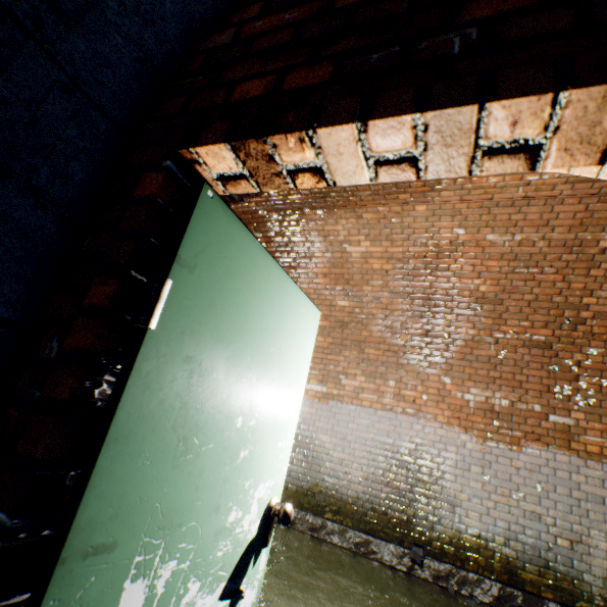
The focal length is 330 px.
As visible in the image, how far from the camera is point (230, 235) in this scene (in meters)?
1.08

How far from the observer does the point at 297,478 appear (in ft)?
16.6

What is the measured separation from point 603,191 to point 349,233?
9.25ft

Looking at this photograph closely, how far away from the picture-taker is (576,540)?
3731 millimetres

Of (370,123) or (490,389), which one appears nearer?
(370,123)

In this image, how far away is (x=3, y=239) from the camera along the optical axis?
81 centimetres

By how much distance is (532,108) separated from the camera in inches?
22.7

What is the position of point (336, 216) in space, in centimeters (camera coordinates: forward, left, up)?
(475, -47, 125)

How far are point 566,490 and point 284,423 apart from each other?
4.40 metres

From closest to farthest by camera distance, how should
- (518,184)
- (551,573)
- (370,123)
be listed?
(370,123)
(518,184)
(551,573)

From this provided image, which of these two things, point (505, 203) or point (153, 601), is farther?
point (505, 203)

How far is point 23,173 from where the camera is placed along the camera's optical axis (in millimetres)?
839

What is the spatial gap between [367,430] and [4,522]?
192 inches

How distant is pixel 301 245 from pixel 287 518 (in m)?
4.37

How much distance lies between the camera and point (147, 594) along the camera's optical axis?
862 mm

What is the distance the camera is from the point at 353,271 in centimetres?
523

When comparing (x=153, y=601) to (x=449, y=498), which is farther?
(x=449, y=498)

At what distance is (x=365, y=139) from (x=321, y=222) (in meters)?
4.29

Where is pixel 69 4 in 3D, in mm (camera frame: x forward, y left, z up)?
(871, 614, 785)

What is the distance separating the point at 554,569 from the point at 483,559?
73 cm

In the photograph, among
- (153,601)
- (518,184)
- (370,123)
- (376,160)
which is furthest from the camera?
(518,184)

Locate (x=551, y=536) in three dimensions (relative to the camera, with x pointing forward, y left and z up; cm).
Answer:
(382, -293, -275)

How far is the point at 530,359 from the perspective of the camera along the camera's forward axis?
443 cm
